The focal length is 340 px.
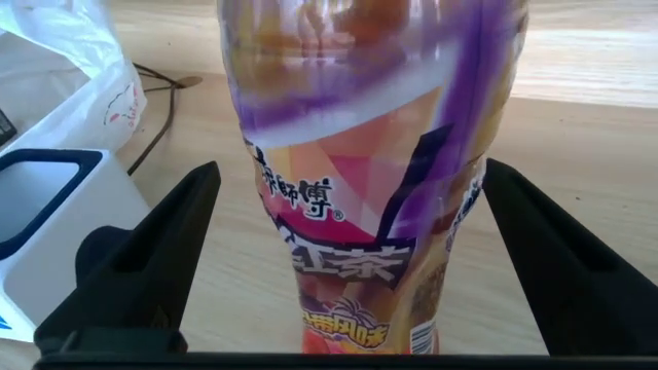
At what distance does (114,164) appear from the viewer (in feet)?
0.804

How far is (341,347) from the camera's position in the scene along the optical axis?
12.3 centimetres

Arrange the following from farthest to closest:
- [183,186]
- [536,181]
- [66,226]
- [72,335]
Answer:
1. [536,181]
2. [66,226]
3. [183,186]
4. [72,335]

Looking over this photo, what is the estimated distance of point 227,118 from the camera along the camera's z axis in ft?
1.386

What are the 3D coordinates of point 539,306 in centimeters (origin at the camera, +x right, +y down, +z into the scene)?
(5.7, 3.2, 9.0)

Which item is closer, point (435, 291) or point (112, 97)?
point (435, 291)

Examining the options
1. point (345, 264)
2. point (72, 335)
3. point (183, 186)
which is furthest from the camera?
point (183, 186)

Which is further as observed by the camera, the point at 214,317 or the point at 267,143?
the point at 214,317

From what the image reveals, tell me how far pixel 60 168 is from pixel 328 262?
24.5 cm

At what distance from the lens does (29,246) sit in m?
0.191

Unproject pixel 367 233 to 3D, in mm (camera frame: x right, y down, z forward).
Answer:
(9, 10, 72)

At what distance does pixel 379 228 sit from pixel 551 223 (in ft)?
0.170

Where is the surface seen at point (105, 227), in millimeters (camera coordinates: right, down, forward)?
(-155, 28, 239)

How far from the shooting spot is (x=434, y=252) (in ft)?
0.285

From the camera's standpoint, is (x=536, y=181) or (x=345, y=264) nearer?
(x=345, y=264)

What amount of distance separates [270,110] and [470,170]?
0.138ft

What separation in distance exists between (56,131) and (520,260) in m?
0.370

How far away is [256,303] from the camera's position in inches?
8.56

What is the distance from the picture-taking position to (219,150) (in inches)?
14.44

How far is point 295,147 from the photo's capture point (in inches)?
2.51

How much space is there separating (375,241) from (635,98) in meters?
0.410

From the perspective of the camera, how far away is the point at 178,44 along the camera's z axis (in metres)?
0.551

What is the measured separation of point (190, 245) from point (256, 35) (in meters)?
0.065
